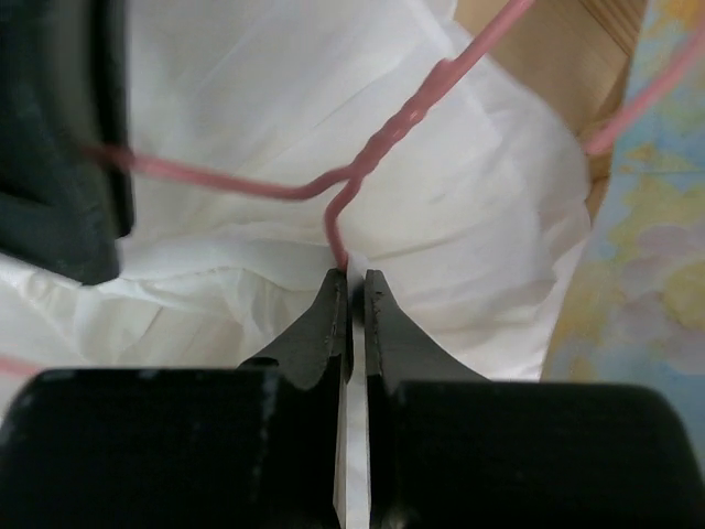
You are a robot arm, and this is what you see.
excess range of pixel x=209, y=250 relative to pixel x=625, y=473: 185 mm
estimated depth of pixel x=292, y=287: 217 mm
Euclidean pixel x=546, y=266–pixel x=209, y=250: 187 mm
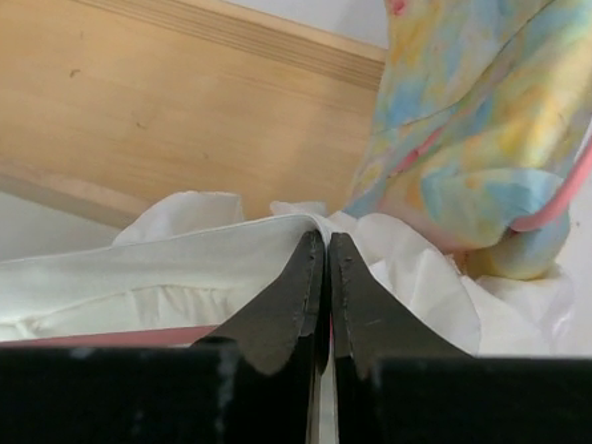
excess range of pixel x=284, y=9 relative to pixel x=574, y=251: 117 mm
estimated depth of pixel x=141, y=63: 571 mm
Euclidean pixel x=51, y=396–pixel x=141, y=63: 582 mm
